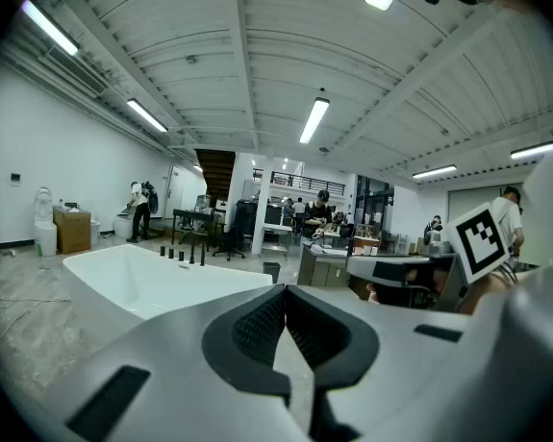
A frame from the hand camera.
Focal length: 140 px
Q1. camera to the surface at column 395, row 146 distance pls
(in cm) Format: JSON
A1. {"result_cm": 241.7}

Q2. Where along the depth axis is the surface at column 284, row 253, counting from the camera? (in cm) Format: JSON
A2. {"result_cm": 422.6}

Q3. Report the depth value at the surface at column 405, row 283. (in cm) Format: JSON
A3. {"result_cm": 12.1}

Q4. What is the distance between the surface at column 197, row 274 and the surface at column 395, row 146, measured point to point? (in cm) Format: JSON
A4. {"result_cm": 412.3}

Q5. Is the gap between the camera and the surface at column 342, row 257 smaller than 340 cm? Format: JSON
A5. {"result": true}

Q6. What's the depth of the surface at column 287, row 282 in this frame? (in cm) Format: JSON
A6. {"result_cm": 240.2}

